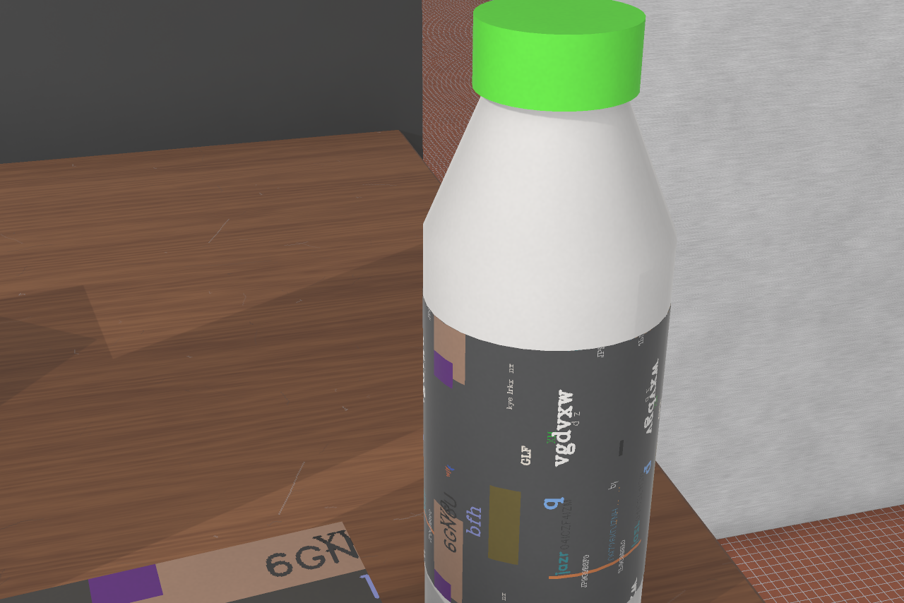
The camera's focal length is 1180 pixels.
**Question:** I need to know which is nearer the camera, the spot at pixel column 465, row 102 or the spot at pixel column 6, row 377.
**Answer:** The spot at pixel column 6, row 377.

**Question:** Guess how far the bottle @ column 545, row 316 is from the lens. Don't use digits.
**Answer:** Twenty-one centimetres.

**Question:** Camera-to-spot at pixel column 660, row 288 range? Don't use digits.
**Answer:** Twenty-one centimetres.

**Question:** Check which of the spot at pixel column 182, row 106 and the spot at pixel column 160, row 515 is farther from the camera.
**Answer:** The spot at pixel column 182, row 106.

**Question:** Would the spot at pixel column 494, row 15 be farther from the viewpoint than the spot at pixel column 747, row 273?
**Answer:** No.

